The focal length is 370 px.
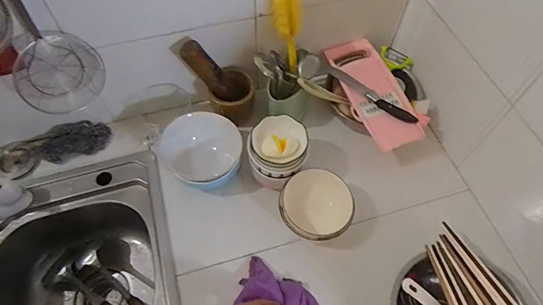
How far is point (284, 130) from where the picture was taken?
66.9 centimetres

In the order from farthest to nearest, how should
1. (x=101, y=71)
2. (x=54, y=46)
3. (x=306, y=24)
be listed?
1. (x=306, y=24)
2. (x=101, y=71)
3. (x=54, y=46)

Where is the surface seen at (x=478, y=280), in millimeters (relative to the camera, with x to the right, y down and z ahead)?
(322, 200, 581)

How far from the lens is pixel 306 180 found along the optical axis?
0.666 m

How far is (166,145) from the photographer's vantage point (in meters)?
0.694

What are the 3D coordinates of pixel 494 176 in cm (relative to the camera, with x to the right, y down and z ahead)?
(40.7, 4.4, 68.2)

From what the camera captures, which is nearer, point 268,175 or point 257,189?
point 268,175

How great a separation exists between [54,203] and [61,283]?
179 millimetres

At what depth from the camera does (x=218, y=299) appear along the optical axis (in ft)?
2.058

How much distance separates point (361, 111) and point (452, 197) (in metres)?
0.240

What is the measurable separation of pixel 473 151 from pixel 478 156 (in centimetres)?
1.4

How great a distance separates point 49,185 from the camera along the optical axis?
735 mm

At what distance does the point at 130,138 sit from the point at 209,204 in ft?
0.782

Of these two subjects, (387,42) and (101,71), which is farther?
(387,42)

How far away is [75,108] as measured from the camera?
72.8 cm

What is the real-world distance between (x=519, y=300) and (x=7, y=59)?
84.9 centimetres

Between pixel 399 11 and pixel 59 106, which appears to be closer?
pixel 59 106

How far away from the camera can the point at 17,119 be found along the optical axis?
2.285 ft

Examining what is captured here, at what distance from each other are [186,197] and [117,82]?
0.270m

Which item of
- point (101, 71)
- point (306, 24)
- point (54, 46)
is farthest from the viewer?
point (306, 24)

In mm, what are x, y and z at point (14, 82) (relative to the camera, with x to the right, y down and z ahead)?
(-419, -114, 609)

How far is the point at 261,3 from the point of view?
0.683 meters

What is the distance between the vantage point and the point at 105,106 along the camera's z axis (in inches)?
31.08
